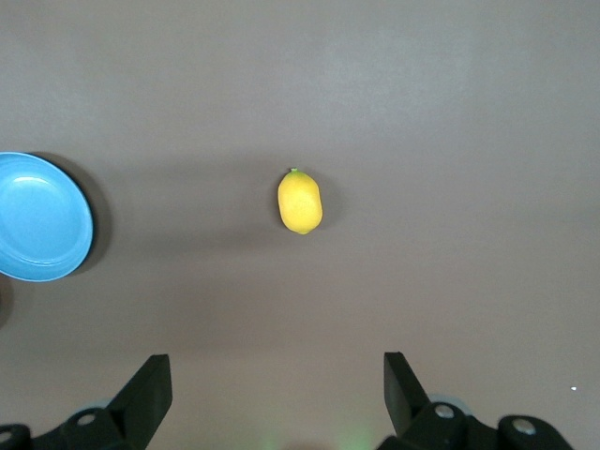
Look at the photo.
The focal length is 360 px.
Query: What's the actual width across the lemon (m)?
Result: 0.058
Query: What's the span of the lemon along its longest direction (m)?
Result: 0.092
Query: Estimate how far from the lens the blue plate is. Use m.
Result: 0.545
